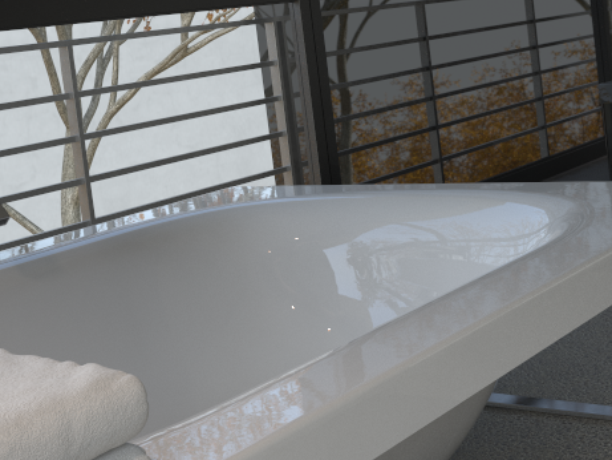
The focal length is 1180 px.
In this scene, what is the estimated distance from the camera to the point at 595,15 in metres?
3.64

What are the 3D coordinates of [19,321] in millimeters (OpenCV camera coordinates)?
(-562, 176, 2335)

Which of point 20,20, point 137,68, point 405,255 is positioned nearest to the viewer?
point 405,255

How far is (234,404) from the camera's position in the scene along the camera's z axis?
1.32 metres

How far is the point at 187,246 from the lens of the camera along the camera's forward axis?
8.80ft

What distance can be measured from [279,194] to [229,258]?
0.24 metres

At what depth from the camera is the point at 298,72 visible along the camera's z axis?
27.4 ft

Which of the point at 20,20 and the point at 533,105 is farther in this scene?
the point at 533,105

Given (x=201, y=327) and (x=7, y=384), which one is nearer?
(x=7, y=384)

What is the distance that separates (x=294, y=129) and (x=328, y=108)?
13.6 feet

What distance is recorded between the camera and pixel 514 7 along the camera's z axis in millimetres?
3800

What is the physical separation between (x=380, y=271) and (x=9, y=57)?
2.63m

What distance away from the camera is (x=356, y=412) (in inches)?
51.7

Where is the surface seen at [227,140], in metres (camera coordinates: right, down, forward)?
(-0.39, -0.45, 5.83)

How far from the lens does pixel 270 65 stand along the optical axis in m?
8.20

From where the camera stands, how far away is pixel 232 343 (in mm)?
2647

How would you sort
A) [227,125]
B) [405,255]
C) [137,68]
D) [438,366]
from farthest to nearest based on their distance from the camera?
1. [227,125]
2. [137,68]
3. [405,255]
4. [438,366]

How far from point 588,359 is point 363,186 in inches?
28.2

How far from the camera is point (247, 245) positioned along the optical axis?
273cm

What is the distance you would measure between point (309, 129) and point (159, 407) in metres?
2.02

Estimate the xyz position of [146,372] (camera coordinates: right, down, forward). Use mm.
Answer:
(-334, 297, 2510)

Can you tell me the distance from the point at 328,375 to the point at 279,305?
1.32 metres

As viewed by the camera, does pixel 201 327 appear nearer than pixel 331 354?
No
